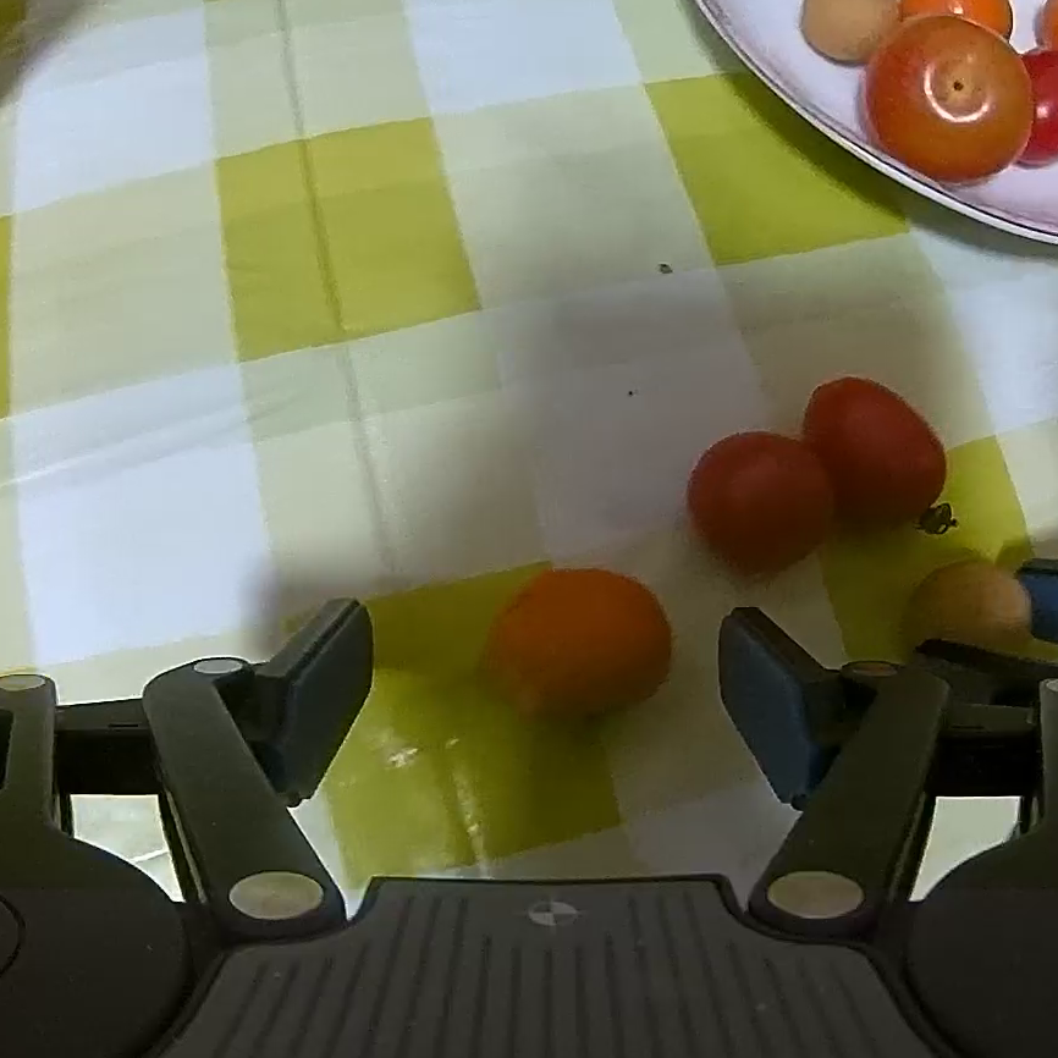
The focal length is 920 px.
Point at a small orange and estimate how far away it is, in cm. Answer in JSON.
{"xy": [584, 639], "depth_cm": 15.4}
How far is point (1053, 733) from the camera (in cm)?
7.9
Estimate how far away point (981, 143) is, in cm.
18.4
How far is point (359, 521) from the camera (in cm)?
18.3
